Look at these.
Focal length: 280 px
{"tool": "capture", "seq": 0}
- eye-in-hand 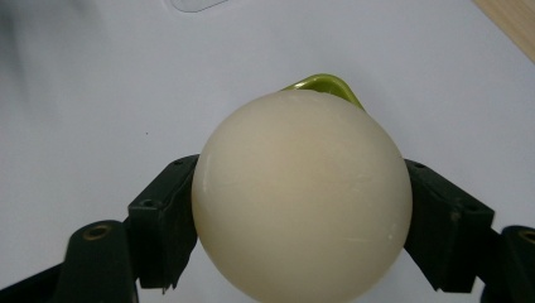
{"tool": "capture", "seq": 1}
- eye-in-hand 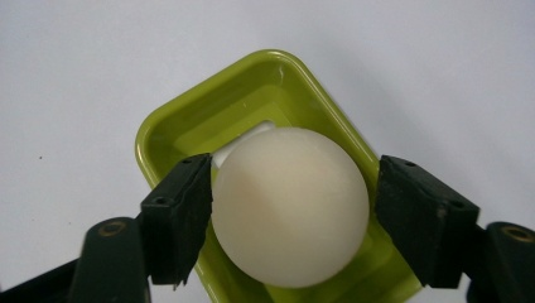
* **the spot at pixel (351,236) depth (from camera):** 10.3 cm.
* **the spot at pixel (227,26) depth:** 18.5 cm.
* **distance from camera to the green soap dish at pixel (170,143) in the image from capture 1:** 14.3 cm.
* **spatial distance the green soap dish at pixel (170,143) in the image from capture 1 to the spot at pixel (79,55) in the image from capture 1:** 10.9 cm.
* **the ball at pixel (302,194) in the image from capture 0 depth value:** 6.8 cm.
